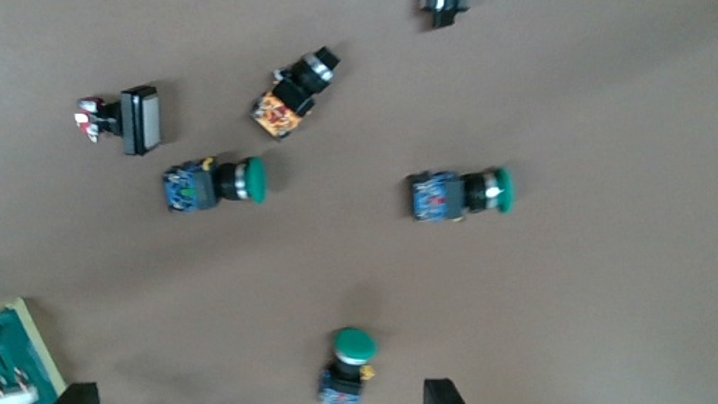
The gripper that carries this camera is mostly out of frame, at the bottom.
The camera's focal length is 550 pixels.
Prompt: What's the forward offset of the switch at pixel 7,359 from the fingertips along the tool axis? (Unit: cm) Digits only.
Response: 30.4

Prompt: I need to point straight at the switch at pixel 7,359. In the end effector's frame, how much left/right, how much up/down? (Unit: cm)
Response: left 24.1, down 12.4

